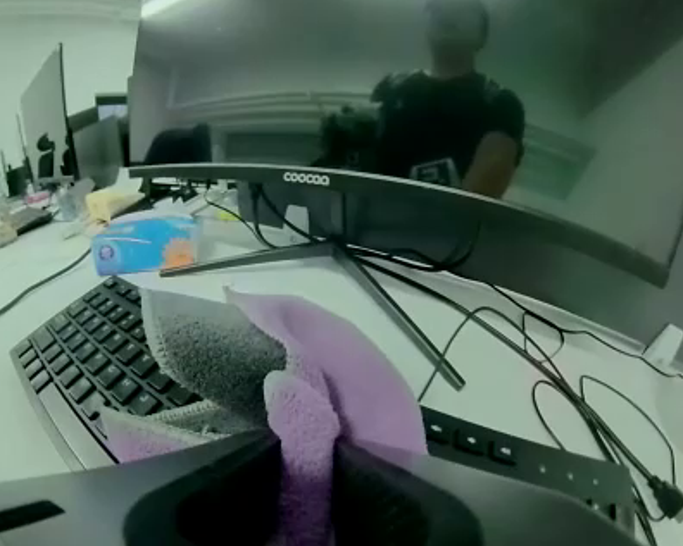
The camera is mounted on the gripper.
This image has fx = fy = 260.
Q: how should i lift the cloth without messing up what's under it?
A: grip it gently and lift straight up
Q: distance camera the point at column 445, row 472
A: about 2.5 inches
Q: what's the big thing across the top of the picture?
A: a curved monitor
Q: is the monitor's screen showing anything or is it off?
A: off, just showing reflections
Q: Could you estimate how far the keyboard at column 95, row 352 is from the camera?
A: about 5.3 inches
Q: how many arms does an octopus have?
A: an octopus has eight arms.
